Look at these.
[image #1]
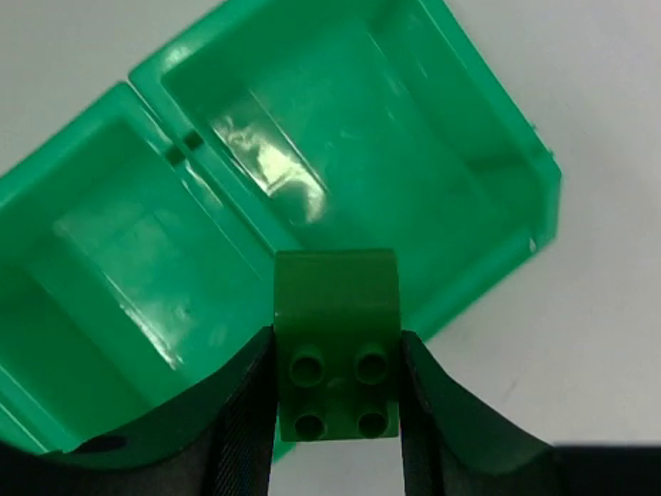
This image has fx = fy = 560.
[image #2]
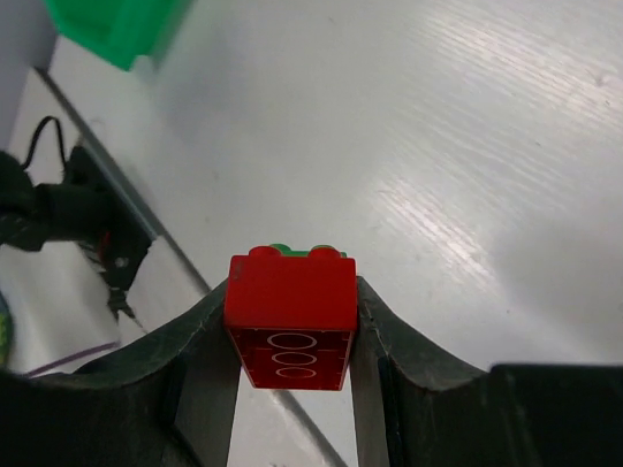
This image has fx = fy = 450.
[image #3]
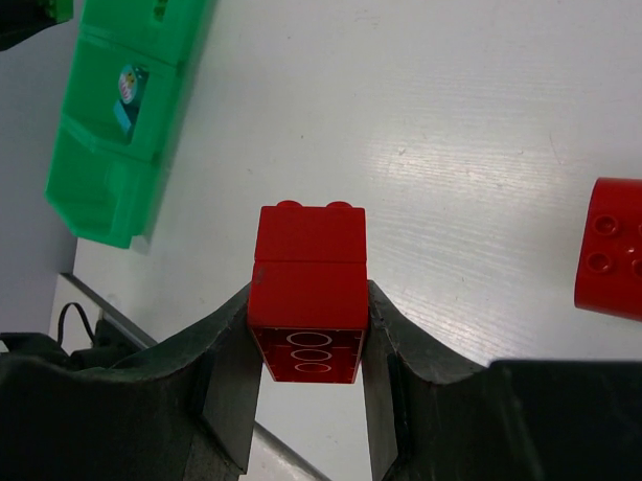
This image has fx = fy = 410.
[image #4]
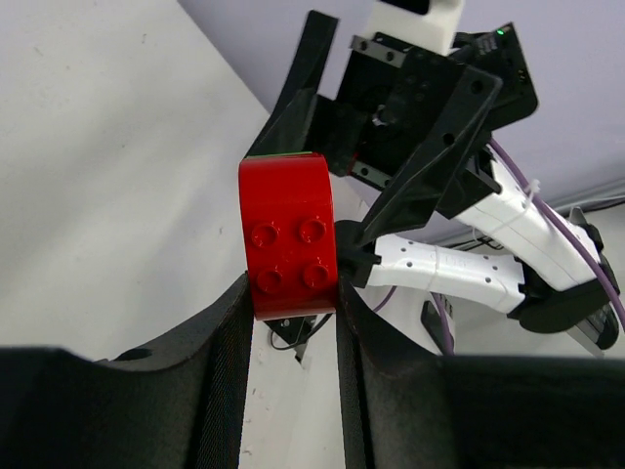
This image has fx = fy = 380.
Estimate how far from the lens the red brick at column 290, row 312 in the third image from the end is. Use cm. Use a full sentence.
The camera depth at the red brick at column 290, row 312 in the third image from the end is 10.9 centimetres.
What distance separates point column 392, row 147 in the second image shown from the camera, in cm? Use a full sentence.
The estimated depth of point column 392, row 147 in the second image shown from the camera is 28.5 centimetres.
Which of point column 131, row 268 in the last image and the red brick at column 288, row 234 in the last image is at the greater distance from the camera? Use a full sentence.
Comparing the red brick at column 288, row 234 in the last image and point column 131, row 268 in the last image, the more distant object is point column 131, row 268 in the last image.
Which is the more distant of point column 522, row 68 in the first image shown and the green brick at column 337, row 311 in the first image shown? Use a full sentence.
Of the two, point column 522, row 68 in the first image shown and the green brick at column 337, row 311 in the first image shown, the farther is point column 522, row 68 in the first image shown.
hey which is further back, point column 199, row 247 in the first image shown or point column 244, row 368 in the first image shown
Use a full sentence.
Comparing how far point column 199, row 247 in the first image shown and point column 244, row 368 in the first image shown are from the camera, the farther is point column 199, row 247 in the first image shown.
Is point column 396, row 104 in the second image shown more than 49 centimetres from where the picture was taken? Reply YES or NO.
NO
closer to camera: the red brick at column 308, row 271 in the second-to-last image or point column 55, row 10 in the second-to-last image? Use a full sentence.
In the depth comparison of the red brick at column 308, row 271 in the second-to-last image and point column 55, row 10 in the second-to-last image, the closer one is the red brick at column 308, row 271 in the second-to-last image.
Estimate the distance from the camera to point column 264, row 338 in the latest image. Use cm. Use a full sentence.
The camera is separated from point column 264, row 338 in the latest image by 51.1 centimetres.
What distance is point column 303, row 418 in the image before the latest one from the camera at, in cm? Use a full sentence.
The z-distance from the camera to point column 303, row 418 in the image before the latest one is 36.7 centimetres.
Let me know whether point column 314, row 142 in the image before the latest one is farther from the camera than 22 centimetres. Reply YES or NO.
YES
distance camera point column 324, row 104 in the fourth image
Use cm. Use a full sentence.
In camera coordinates, point column 324, row 104 in the fourth image has a depth of 27.5 centimetres.
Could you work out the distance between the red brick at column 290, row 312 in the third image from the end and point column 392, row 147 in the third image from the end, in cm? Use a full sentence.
The distance from the red brick at column 290, row 312 in the third image from the end to point column 392, row 147 in the third image from the end is 19.9 centimetres.
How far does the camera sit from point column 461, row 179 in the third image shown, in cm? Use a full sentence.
The z-distance from the camera to point column 461, row 179 in the third image shown is 28.3 centimetres.
